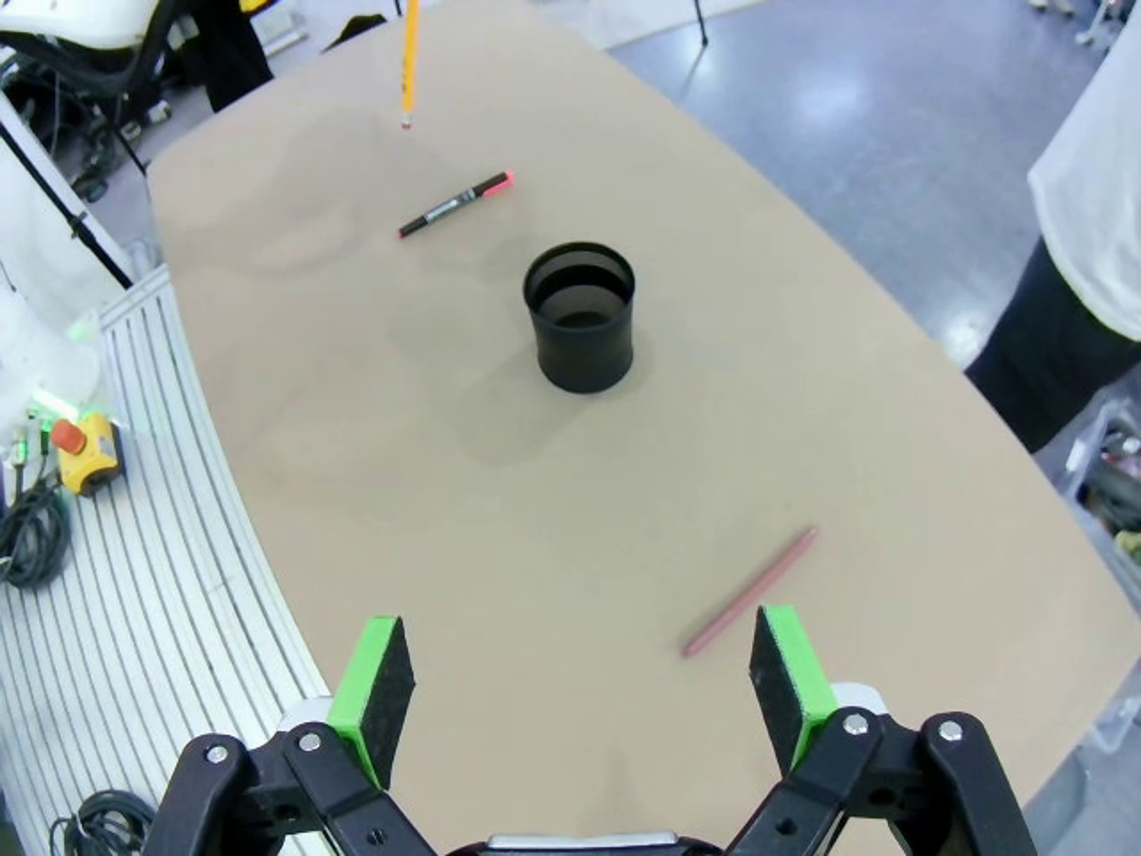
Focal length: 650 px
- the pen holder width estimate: 7.1cm
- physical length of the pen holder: 12.2cm
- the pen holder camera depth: 50.7cm
